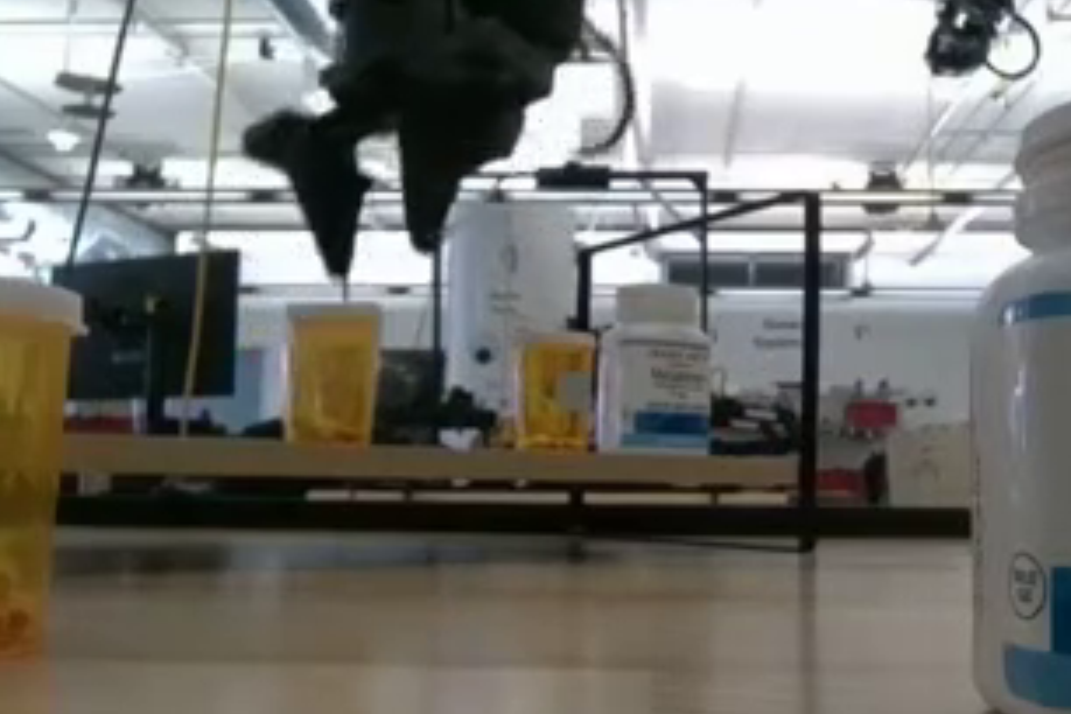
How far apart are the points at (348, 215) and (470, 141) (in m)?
0.086
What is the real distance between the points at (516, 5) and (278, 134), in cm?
14.9
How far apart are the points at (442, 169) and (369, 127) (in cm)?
7.2
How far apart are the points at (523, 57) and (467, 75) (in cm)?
2.9
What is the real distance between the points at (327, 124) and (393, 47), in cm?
6.6
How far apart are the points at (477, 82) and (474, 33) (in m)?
0.034
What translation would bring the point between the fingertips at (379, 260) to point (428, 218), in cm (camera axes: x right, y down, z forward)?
2.8, -1.8, -2.0
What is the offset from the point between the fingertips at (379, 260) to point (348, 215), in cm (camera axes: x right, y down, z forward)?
-2.4, -2.7, 3.3
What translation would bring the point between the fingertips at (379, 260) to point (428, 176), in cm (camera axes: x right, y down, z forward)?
2.9, -3.8, -2.3
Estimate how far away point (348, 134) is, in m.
0.606
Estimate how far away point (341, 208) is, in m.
0.599
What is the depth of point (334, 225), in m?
0.590
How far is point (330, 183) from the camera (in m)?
0.598
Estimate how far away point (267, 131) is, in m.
0.604
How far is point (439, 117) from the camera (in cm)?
55.6
